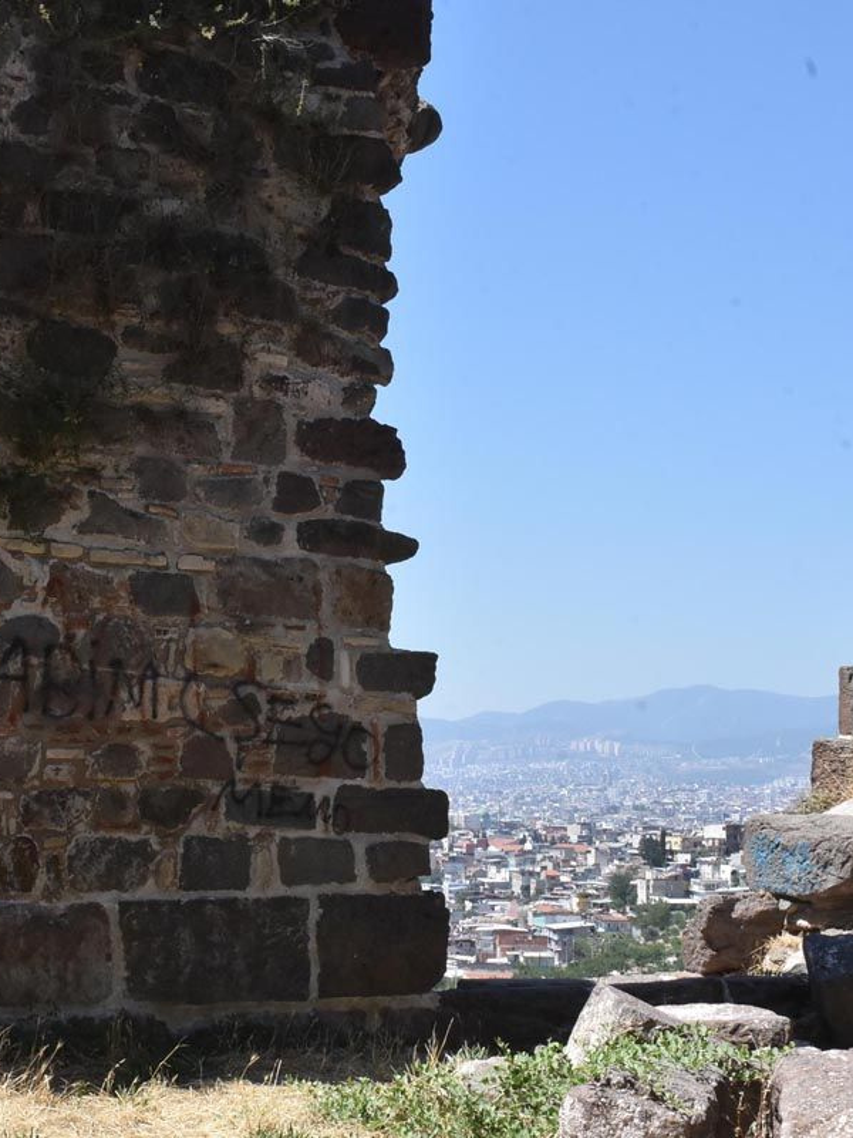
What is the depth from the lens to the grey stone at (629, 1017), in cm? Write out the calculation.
Edge pixels: (569, 1060), (679, 1020)
True size parallel to the image plane ≈ 39.4 cm
Size in pixels = √((679 - 569)² + (1060 - 1020)²) = 117 px
Focal length ≈ 1570 px
Depth = focal length × true size / size in pixels = 1570 × 39.4 / 117 = 528.7 cm
